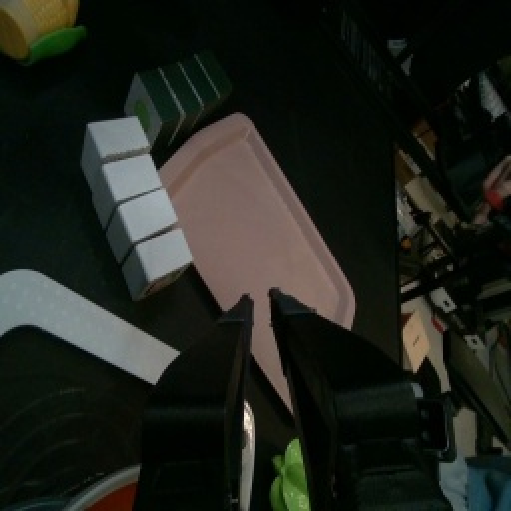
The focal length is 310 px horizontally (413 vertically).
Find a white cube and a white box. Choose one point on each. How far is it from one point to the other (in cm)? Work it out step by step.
White cube: pixel (124, 136), depth ~ 20.5 cm
White box: pixel (154, 264), depth ~ 19.4 cm
Offset across the image ~ 6.7 cm
Depth offset = 20.5 - 19.4 = 1.1 cm
Distance = sqrt(offset across the image**2 + depth offset**2) = sqrt(6.7**2 + 1.1**2) = 6.8 cm
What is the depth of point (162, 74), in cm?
23.9
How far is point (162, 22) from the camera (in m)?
0.297
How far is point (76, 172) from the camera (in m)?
0.214
